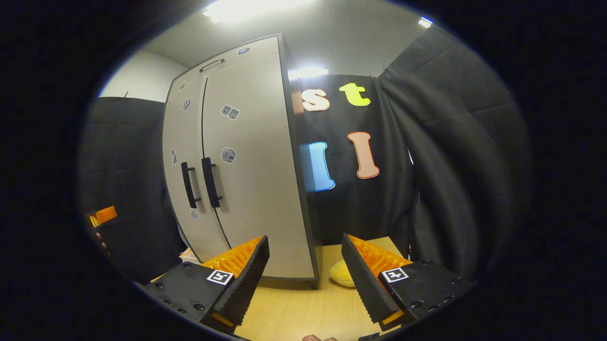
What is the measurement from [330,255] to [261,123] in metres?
0.728

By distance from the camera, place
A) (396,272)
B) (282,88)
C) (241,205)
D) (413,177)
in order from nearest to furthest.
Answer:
(396,272) < (282,88) < (241,205) < (413,177)

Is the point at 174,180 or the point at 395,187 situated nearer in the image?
the point at 174,180

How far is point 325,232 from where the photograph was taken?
2.636 feet

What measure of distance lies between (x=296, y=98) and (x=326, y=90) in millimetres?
686

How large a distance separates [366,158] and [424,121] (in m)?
0.430

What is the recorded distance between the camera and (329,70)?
1.010m

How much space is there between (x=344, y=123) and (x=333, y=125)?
7.2 cm

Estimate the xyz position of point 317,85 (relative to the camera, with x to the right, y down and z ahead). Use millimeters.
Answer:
(98, -715, 916)

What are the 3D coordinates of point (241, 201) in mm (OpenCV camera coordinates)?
(-162, 80, 364)

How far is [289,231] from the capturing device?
1.187 ft

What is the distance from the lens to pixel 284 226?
0.361 m

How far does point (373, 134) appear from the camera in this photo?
2.821 feet

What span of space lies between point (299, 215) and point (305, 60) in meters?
1.433

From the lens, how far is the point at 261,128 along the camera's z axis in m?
0.334

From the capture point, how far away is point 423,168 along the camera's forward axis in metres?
0.651

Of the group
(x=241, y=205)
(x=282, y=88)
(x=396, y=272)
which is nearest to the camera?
(x=396, y=272)

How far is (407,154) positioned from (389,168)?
0.164 metres

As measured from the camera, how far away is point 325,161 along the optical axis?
2.603 ft

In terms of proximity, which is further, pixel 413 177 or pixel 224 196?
pixel 413 177

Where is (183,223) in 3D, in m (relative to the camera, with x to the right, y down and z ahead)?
(-0.469, 0.220, 0.418)

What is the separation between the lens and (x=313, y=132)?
83.4 cm

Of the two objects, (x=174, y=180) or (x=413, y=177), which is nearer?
(x=174, y=180)
